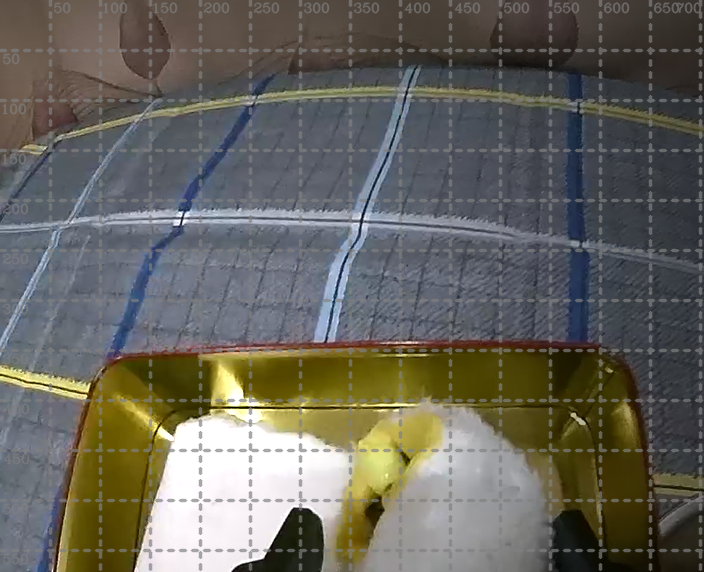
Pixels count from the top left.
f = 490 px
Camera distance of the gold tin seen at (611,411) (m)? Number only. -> 0.124
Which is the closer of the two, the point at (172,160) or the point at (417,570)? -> point at (417,570)
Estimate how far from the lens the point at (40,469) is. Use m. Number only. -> 0.184
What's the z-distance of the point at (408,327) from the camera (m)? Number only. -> 0.191
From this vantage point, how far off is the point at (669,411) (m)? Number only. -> 0.153
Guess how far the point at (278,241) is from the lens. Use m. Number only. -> 0.232
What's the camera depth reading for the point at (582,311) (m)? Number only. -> 0.184
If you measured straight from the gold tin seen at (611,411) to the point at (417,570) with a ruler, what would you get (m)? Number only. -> 0.073
